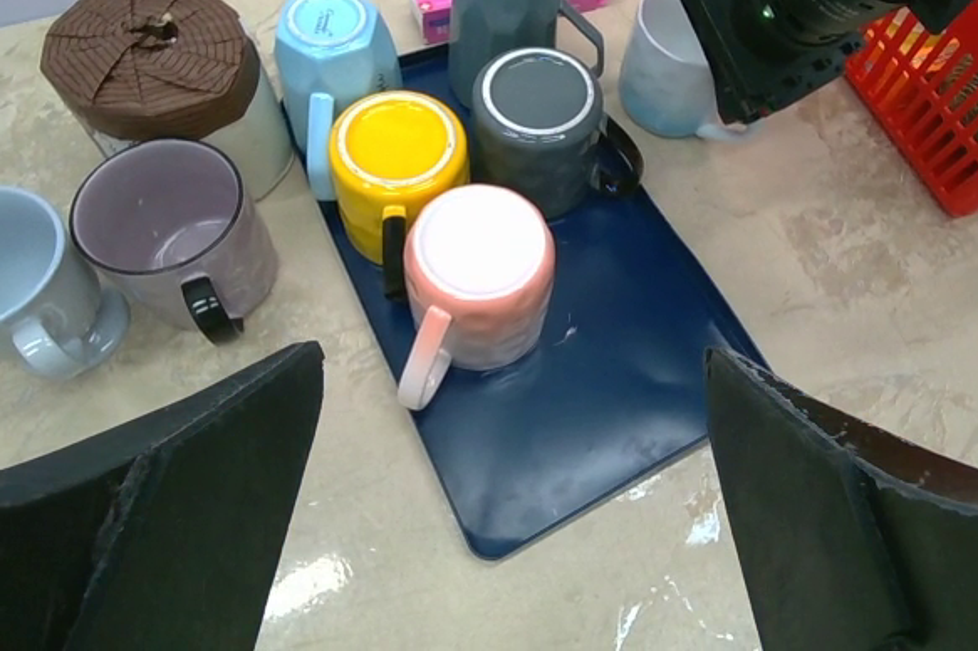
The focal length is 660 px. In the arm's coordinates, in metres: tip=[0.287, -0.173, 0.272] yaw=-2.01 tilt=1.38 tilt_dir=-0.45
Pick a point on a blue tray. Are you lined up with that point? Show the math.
Blue tray: pixel (534, 440)
Where the gripper would land, going straight down: (501, 531)
Gap right in the image ≈ 0.019 m
Gap up in the image ≈ 0.052 m
Image right, in the arm's axes = (cos(yaw), sin(yaw)) = (cos(-2.01), sin(-2.01)) = (-0.425, -0.905)
Image up, in the arm's axes = (-sin(yaw), cos(yaw)) = (0.905, -0.425)
Move = gap right * image right + gap up * image up = 0.019 * (-0.425, -0.905) + 0.052 * (0.905, -0.425) = (0.039, -0.039) m
Goal = tip + move = (0.287, -0.173) + (0.039, -0.039) = (0.326, -0.212) m
Length of the move = sqrt(0.039^2 + (-0.039)^2) = 0.055 m
Lined up (within 0.02 m)? 0.055 >= 0.02, so no
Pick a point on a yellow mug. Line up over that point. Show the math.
Yellow mug: pixel (396, 146)
Where the gripper would land, going straight down: (501, 531)
Gap right in the image ≈ -0.068 m
Gap up in the image ≈ 0.199 m
Image right, in the arm's axes = (cos(yaw), sin(yaw)) = (cos(-2.01), sin(-2.01)) = (-0.425, -0.905)
Image up, in the arm's axes = (-sin(yaw), cos(yaw)) = (0.905, -0.425)
Move = gap right * image right + gap up * image up = -0.068 * (-0.425, -0.905) + 0.199 * (0.905, -0.425) = (0.209, -0.023) m
Goal = tip + move = (0.287, -0.173) + (0.209, -0.023) = (0.496, -0.196) m
Length of the move = sqrt(0.209^2 + (-0.023)^2) = 0.210 m
Lined up already (within 0.02 m)? 0.210 >= 0.02, so no
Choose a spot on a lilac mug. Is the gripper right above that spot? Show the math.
Lilac mug: pixel (165, 222)
Where the gripper would land, going straight down: (501, 531)
Gap right in the image ≈ -0.215 m
Gap up in the image ≈ 0.173 m
Image right, in the arm's axes = (cos(yaw), sin(yaw)) = (cos(-2.01), sin(-2.01)) = (-0.425, -0.905)
Image up, in the arm's axes = (-sin(yaw), cos(yaw)) = (0.905, -0.425)
Move = gap right * image right + gap up * image up = -0.215 * (-0.425, -0.905) + 0.173 * (0.905, -0.425) = (0.248, 0.121) m
Goal = tip + move = (0.287, -0.173) + (0.248, 0.121) = (0.535, -0.052) m
Length of the move = sqrt(0.248^2 + 0.121^2) = 0.276 m
Lined up (within 0.02 m)? 0.276 >= 0.02, so no
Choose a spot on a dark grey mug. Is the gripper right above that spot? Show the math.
Dark grey mug: pixel (546, 135)
Where the gripper would land, going straight down: (501, 531)
Gap right in the image ≈ 0.020 m
Gap up in the image ≈ 0.211 m
Image right, in the arm's axes = (cos(yaw), sin(yaw)) = (cos(-2.01), sin(-2.01)) = (-0.425, -0.905)
Image up, in the arm's axes = (-sin(yaw), cos(yaw)) = (0.905, -0.425)
Move = gap right * image right + gap up * image up = 0.020 * (-0.425, -0.905) + 0.211 * (0.905, -0.425) = (0.182, -0.108) m
Goal = tip + move = (0.287, -0.173) + (0.182, -0.108) = (0.469, -0.281) m
Length of the move = sqrt(0.182^2 + (-0.108)^2) = 0.212 m
Lined up (within 0.02 m)? 0.212 >= 0.02, so no
